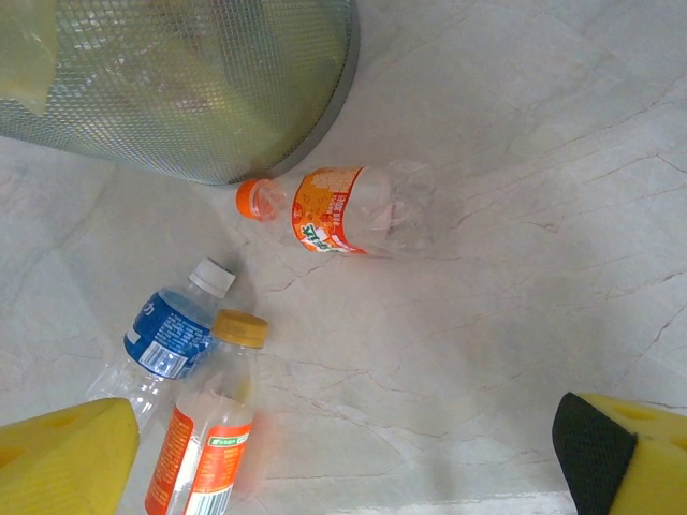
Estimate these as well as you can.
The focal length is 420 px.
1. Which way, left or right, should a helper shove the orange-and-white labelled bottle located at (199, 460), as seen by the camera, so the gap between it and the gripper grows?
left
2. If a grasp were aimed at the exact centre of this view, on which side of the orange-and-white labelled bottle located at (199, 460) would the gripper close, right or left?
right
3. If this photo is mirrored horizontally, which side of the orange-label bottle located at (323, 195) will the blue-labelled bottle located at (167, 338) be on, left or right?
right
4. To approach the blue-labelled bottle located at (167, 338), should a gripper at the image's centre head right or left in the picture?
left
